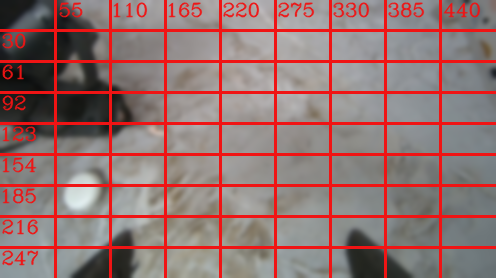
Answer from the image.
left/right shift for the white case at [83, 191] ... left by 21.8cm
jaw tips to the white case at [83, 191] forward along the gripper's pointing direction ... 17.2cm
